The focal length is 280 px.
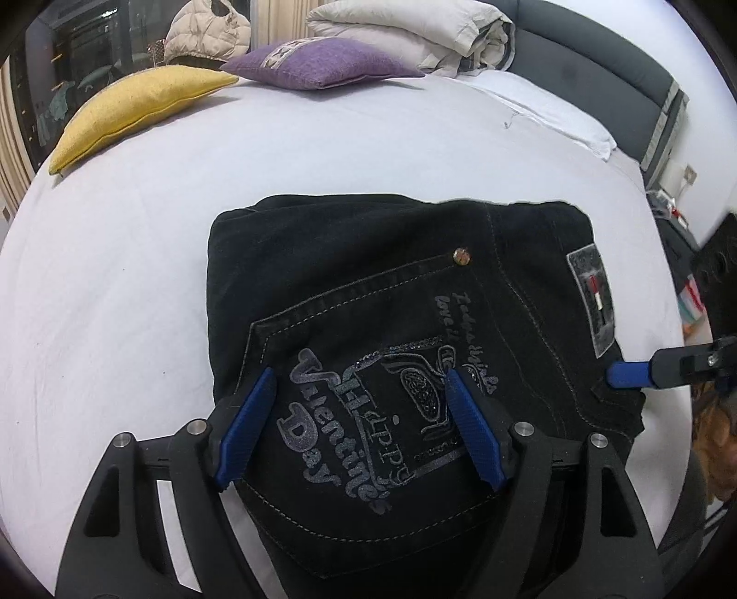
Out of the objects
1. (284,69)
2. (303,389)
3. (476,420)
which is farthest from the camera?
(284,69)

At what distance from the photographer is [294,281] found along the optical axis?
124 millimetres

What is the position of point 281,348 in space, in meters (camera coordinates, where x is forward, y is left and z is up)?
(0.112, 0.034, -0.020)

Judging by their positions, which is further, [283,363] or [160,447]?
[283,363]

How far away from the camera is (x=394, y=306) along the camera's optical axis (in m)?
0.12

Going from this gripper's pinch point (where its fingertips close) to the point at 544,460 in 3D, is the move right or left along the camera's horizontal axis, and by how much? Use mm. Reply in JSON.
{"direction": "right", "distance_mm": 48}

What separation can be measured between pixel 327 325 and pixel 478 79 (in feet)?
4.02

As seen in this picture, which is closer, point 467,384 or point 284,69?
point 467,384

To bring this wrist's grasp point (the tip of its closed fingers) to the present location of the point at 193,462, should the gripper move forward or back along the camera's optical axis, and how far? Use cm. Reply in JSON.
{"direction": "back", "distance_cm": 7.7}

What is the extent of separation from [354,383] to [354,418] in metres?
0.01

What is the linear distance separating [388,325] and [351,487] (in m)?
0.07

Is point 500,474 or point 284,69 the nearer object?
point 500,474

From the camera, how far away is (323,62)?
0.43 metres

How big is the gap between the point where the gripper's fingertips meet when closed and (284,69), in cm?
61.5

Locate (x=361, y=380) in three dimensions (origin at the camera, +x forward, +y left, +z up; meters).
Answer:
(0.107, 0.001, -0.032)

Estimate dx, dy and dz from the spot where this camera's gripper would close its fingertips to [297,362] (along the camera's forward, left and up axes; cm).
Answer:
(-1.9, 2.7, 0.9)

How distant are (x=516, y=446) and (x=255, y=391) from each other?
3.42 inches

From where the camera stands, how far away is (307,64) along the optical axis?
42.7 centimetres

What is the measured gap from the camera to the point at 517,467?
0.06m

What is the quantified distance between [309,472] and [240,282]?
0.09 metres

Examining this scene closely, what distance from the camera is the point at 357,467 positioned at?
9.1 centimetres

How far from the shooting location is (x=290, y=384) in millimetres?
107

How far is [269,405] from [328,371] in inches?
1.07

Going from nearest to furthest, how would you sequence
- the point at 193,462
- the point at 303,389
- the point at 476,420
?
the point at 193,462 → the point at 476,420 → the point at 303,389

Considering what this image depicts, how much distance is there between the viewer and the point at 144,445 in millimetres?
58

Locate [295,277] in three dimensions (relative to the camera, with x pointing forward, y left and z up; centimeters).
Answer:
(12.5, 3.0, 1.0)

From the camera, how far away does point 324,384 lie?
0.349ft
